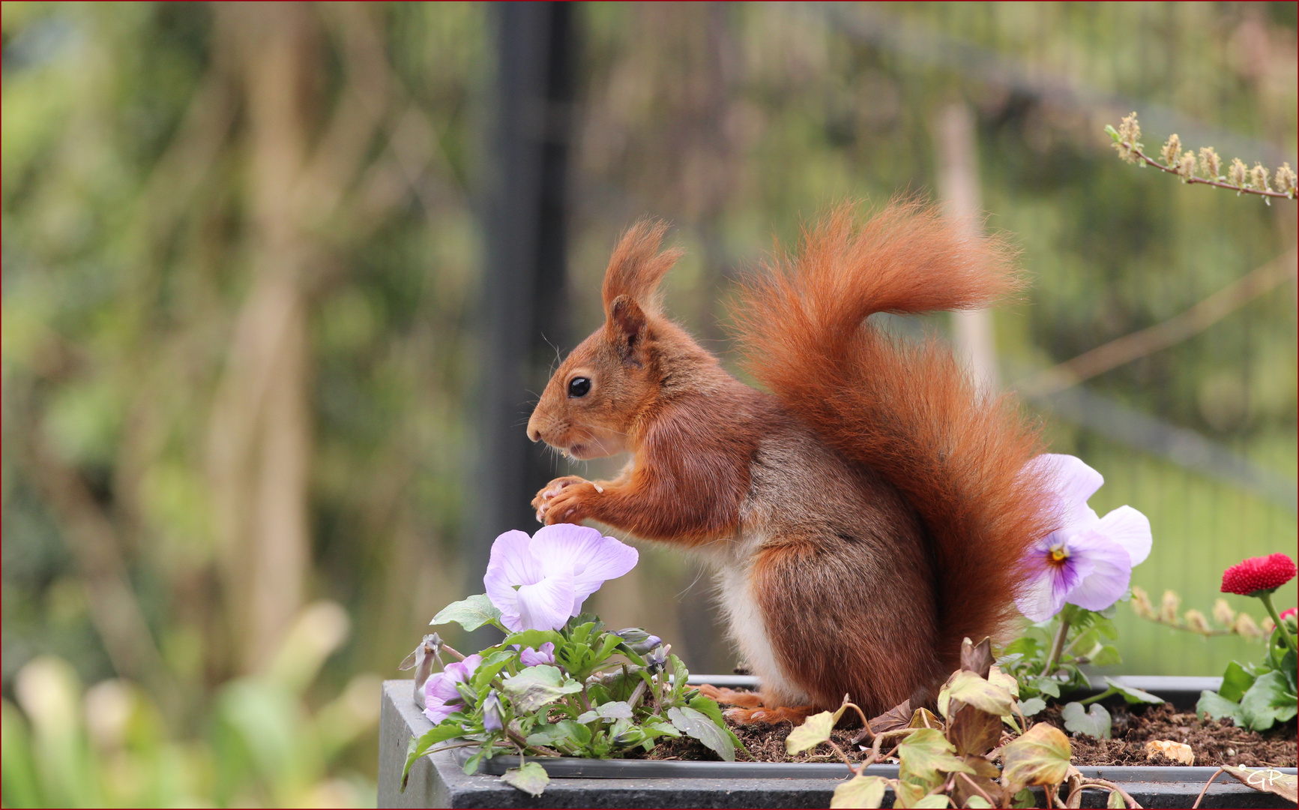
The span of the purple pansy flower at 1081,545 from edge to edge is 5 cm.
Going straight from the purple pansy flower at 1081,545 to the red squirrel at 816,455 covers 11 cm.
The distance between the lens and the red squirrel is 66 cm.
